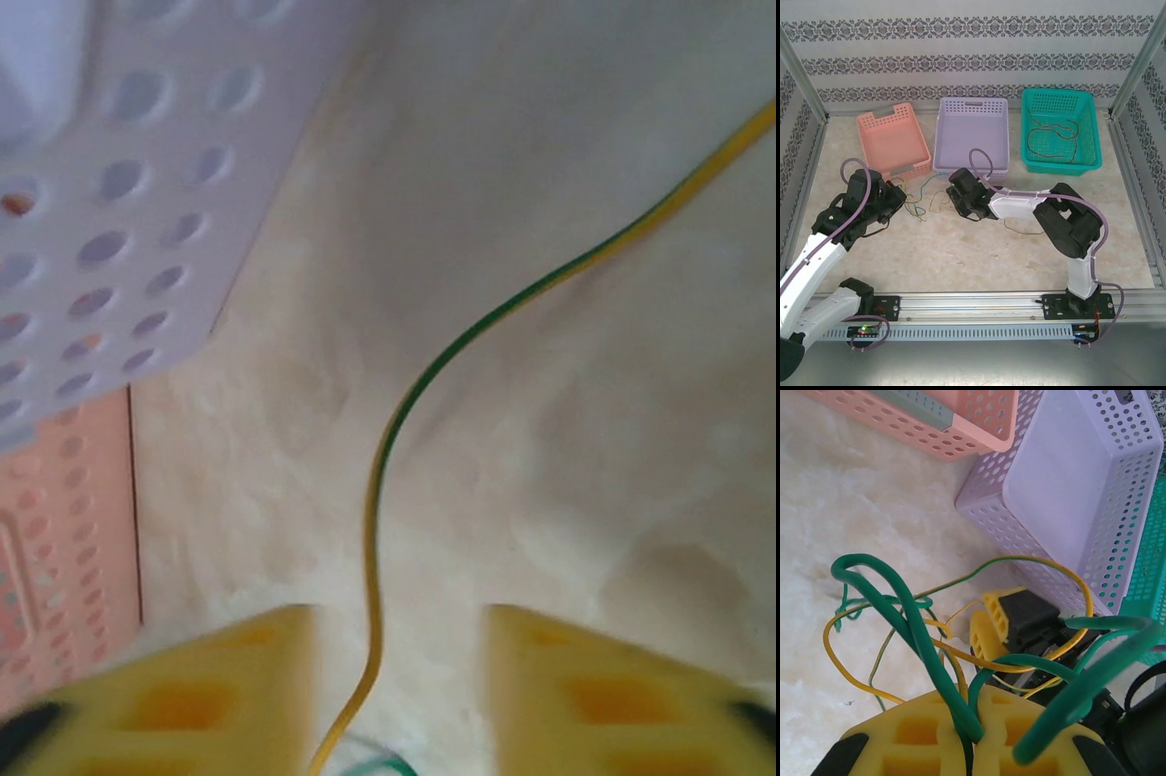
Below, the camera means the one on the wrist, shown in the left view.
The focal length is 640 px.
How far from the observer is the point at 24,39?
17.9 centimetres

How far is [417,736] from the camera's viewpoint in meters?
0.164

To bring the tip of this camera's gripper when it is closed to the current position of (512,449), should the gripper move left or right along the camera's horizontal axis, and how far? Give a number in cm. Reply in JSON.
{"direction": "right", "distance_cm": 1.9}

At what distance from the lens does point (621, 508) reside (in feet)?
0.319

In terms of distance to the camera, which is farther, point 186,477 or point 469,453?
point 186,477

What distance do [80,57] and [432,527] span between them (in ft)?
0.325

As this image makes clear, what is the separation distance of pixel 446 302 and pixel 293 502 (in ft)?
0.268

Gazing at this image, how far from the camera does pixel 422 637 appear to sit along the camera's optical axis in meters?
0.147

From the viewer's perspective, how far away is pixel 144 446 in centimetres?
22.8

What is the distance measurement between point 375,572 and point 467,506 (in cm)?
4.1

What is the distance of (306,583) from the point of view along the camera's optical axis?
0.584 feet

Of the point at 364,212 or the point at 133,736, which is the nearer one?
the point at 133,736

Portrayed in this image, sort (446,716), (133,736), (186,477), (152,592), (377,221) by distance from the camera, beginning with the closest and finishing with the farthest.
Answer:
(133,736)
(377,221)
(446,716)
(186,477)
(152,592)

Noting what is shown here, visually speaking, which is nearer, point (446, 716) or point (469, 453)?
point (469, 453)

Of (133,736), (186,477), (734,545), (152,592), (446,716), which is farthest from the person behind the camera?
(152,592)

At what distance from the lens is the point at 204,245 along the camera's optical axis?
0.125 m

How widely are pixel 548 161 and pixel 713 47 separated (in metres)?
0.023

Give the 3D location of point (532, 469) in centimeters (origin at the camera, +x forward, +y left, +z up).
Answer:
(10.7, -2.4, -1.4)

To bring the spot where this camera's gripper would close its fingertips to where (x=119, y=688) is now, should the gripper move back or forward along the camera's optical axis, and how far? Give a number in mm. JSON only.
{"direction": "back", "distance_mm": 25}

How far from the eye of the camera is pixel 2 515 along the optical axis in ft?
0.645

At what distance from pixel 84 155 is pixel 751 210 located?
8.3 cm

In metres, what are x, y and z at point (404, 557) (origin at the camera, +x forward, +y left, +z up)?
(0.141, -0.004, -0.038)

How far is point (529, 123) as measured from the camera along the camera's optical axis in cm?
8.7

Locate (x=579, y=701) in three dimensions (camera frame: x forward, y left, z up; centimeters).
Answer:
(7.2, -2.2, -3.6)

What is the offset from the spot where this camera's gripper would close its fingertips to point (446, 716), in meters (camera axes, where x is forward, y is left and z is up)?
(0.058, -0.012, -0.043)

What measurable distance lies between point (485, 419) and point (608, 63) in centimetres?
5.7

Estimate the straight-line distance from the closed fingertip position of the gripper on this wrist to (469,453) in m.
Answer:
0.036
